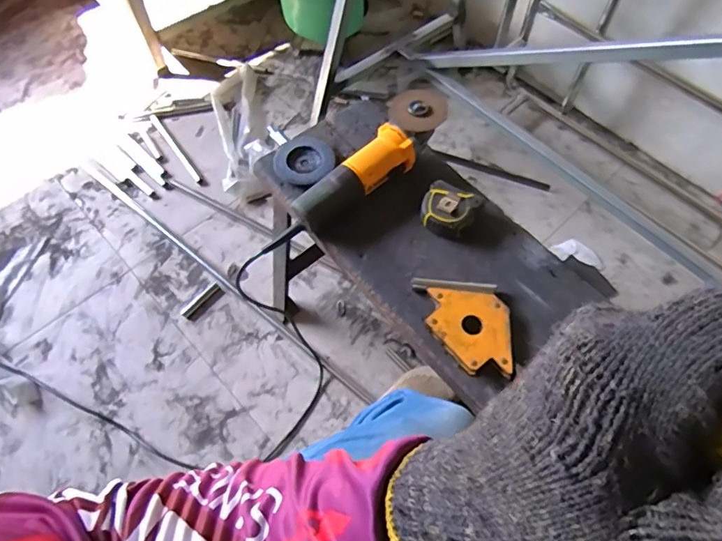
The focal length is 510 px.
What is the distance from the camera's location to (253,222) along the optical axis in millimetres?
1220

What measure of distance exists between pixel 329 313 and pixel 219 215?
368 mm

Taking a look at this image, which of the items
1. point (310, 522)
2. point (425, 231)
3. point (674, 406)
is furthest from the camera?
point (425, 231)

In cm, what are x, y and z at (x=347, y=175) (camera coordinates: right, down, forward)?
(-1.9, -13.9, 73.8)

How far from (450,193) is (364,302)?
0.44 meters

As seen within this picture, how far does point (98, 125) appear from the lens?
51.20 inches

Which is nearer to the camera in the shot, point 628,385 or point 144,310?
point 628,385

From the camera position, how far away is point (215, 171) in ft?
4.16

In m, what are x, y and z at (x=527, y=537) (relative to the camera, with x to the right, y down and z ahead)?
(0.047, 0.075, 0.147)

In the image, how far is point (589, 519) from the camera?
5.31 inches

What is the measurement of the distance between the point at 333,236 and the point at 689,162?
3.439 ft

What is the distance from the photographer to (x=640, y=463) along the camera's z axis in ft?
0.44

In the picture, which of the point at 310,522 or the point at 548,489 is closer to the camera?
the point at 548,489

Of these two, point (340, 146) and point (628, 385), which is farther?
point (340, 146)

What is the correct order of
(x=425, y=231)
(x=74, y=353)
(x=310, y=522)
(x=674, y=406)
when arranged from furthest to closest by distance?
(x=74, y=353)
(x=425, y=231)
(x=310, y=522)
(x=674, y=406)

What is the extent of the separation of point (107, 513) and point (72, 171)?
1168 millimetres

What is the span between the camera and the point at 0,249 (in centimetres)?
112.4

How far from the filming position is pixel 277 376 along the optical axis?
1.05 meters

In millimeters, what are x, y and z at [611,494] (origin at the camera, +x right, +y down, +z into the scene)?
(64, 57, 133)

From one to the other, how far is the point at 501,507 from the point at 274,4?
5.341ft

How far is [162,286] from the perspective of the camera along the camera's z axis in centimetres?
113.4

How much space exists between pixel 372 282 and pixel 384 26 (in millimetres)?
1101

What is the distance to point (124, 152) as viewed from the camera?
1.26m
